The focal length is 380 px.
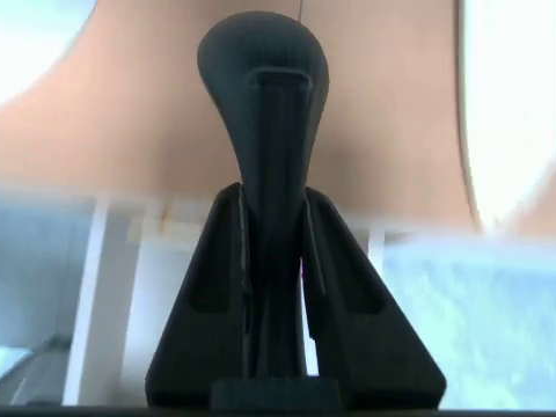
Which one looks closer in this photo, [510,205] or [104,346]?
[510,205]

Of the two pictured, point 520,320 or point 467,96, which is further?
point 520,320

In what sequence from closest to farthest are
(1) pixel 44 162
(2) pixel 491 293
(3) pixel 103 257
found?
(1) pixel 44 162
(3) pixel 103 257
(2) pixel 491 293

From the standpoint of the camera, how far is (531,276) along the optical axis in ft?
3.053

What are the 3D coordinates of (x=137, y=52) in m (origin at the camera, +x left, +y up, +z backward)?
(0.074, 0.083, -0.193)

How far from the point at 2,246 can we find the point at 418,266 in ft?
3.388

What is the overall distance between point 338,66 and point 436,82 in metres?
0.049

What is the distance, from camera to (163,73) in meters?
0.192

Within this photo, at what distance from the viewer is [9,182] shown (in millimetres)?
175

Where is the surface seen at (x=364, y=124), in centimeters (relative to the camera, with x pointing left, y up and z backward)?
(-4.3, 4.2, -19.4)

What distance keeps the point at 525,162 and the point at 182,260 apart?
18.11 inches

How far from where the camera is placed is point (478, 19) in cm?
19.5

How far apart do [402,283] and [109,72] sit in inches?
33.88

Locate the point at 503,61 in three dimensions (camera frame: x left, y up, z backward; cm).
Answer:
(-11.1, 7.3, -19.7)

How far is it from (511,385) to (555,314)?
0.641 feet

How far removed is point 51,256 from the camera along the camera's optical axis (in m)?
0.897

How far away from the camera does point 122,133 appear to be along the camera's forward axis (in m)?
0.185

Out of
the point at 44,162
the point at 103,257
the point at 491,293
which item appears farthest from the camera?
the point at 491,293

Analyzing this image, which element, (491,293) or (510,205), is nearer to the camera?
(510,205)

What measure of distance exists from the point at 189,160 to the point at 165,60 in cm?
5.7

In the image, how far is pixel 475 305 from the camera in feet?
3.031

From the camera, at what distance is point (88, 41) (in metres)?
0.191

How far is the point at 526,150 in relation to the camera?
0.194 m
